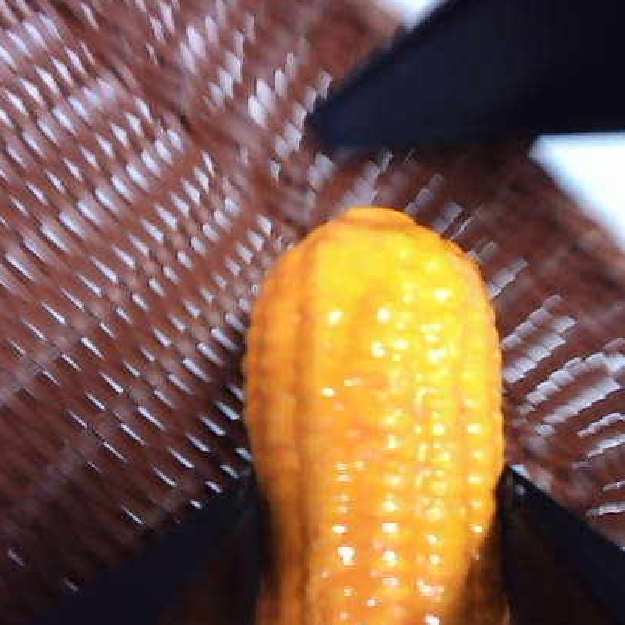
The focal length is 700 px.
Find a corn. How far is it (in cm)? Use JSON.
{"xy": [377, 442], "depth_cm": 11.2}
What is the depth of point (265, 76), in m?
0.204
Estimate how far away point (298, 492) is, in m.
0.115
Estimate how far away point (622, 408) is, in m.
0.211
